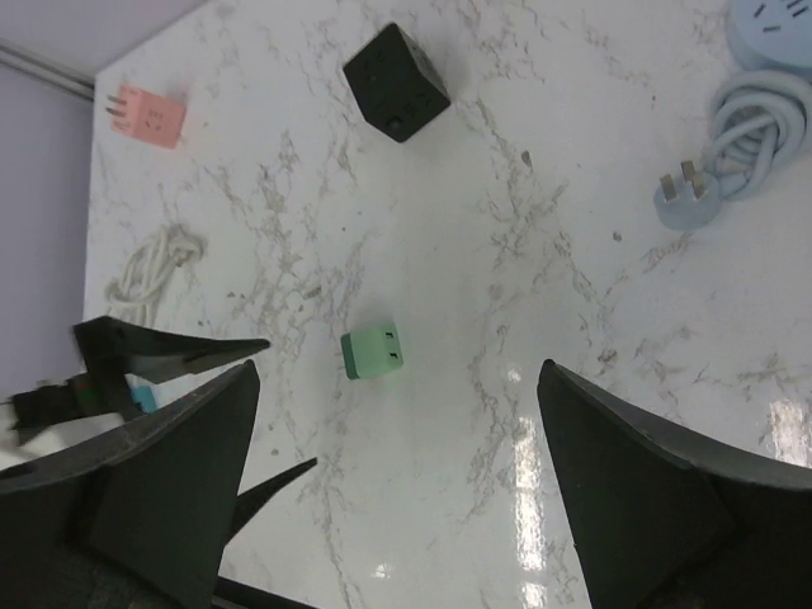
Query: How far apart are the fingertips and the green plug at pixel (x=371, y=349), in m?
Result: 0.273
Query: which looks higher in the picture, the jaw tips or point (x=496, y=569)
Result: the jaw tips
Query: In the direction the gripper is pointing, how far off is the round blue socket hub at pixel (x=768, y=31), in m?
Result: 0.220
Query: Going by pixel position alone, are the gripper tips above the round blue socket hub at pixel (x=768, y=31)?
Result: no
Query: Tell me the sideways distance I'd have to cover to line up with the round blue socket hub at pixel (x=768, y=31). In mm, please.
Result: 212 right
